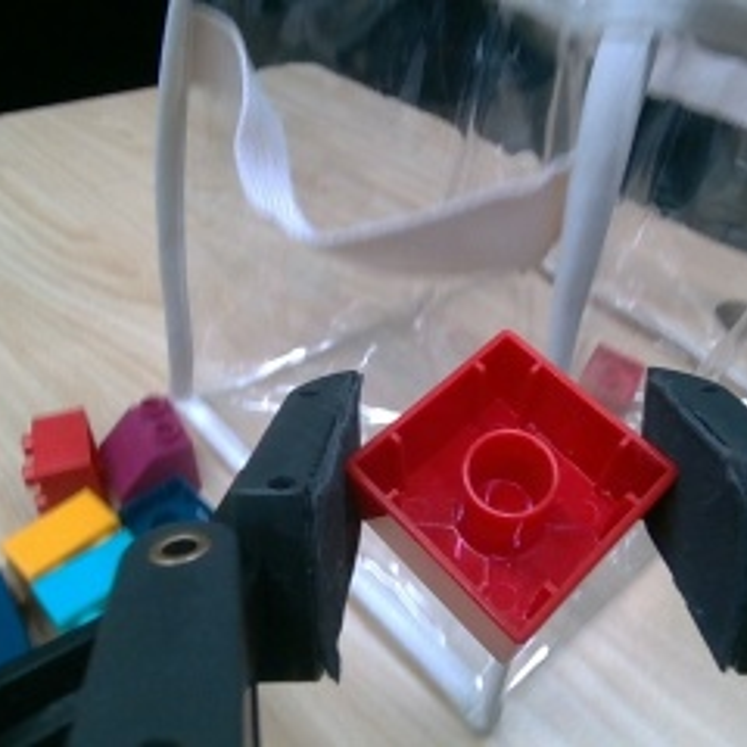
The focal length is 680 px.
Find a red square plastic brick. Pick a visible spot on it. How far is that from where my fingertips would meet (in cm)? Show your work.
Where the fingertips would meet: at (501, 413), depth ≈ 11.2 cm
Red square plastic brick: at (60, 468), depth ≈ 24.5 cm
Ahead = object depth − fingertip depth = 24.5 − 11.2 = 13.3 cm
Right of the fingertips ≈ -14.9 cm
Down from the fingertips ≈ 2.8 cm
Distance = √(ahead² + right² + down²) = √(13.3² + (-14.9)² + 2.8²) = 20.2 cm
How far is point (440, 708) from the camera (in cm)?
22.5
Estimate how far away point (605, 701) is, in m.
0.232
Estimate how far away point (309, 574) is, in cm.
6.8
